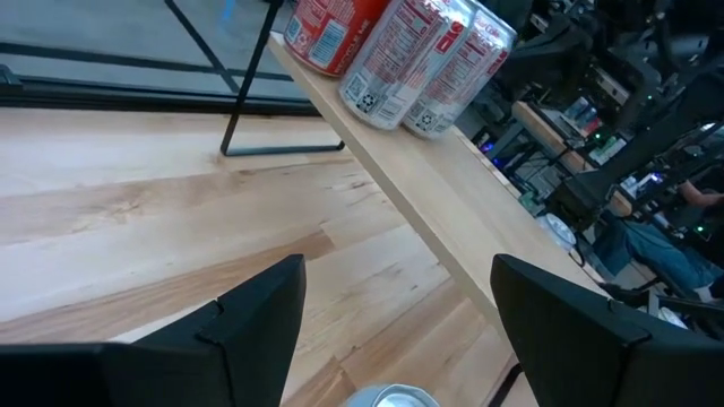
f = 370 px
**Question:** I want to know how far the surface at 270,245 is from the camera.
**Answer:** Approximately 0.374 m

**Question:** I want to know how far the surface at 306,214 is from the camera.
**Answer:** Approximately 0.434 m

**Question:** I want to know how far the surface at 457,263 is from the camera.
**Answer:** Approximately 0.263 m

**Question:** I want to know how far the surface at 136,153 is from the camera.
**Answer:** Approximately 0.362 m

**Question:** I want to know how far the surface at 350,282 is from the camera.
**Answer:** Approximately 0.400 m

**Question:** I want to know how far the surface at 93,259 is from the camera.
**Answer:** Approximately 0.274 m

